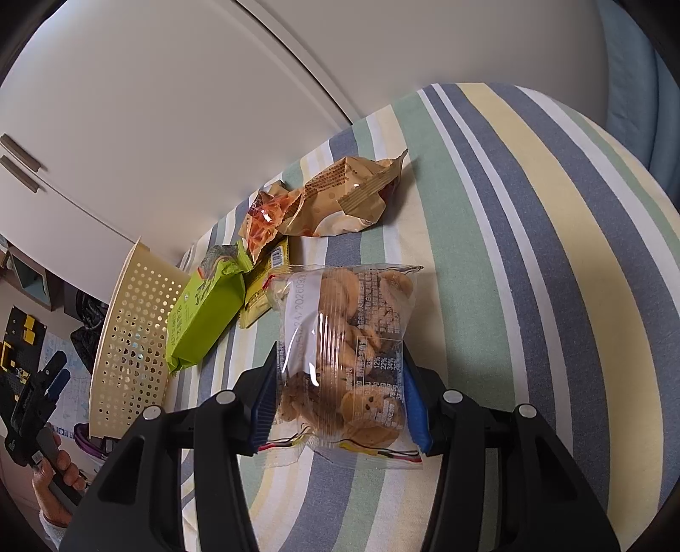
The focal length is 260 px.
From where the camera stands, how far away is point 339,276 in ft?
0.375

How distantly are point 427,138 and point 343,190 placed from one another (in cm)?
9.3

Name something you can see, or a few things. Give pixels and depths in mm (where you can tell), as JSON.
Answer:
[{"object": "striped cloth", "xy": [531, 255], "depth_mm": 110}, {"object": "clear cookie bag", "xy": [344, 353]}]

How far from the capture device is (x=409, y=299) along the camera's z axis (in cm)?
11.2

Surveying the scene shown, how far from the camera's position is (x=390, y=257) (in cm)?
16.5

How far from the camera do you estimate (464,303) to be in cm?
12.4

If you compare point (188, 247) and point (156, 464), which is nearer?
point (156, 464)

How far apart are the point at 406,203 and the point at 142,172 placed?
1.211 ft

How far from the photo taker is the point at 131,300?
0.246m

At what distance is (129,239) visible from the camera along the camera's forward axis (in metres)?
0.397

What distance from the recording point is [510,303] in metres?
0.109

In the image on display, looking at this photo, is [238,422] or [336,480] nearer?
[238,422]

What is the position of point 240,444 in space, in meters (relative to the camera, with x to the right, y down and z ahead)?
(-0.030, 0.049, 0.064)

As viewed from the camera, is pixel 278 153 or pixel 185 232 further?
pixel 185 232

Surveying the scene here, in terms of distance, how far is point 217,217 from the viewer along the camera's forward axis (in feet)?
1.238

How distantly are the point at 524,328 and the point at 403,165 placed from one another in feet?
0.502

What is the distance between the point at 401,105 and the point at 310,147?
12.1 centimetres

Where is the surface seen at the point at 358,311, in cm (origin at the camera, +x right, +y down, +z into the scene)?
(0.8, 1.2, 10.7)
